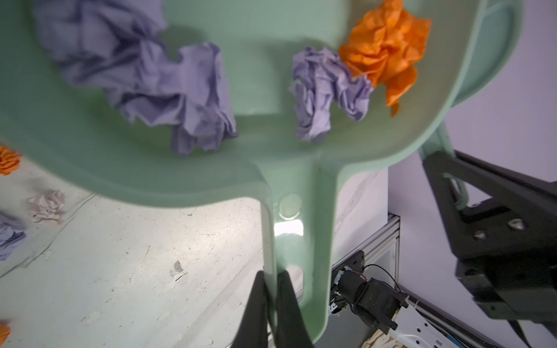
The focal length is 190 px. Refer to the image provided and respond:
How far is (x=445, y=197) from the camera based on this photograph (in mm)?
160

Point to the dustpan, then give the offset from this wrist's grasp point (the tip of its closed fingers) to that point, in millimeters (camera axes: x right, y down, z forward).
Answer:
(258, 76), offset (-5, -88, -13)

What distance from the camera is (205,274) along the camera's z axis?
0.321 m

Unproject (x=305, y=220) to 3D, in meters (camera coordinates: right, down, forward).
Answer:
(0.013, 0.019, 0.080)

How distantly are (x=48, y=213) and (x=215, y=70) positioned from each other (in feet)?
0.913

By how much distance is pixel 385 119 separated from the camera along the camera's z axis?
3.47 inches

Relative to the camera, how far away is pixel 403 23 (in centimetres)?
7.5

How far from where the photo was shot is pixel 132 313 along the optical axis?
0.271m

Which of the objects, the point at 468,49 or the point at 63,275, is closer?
the point at 468,49

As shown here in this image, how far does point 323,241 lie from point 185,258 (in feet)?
0.933

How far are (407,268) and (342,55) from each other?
875 millimetres

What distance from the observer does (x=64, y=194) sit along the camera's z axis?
0.711 feet

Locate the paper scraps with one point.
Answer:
(193, 99)

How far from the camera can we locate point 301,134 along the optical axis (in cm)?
8.5

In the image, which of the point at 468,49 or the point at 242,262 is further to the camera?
the point at 242,262

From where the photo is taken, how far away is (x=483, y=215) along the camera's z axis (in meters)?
0.155

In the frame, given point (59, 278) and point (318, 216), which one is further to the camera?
point (59, 278)

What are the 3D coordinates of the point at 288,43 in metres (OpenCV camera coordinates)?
(0.006, -0.048, 0.080)

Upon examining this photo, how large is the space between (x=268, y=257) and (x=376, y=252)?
0.673 m
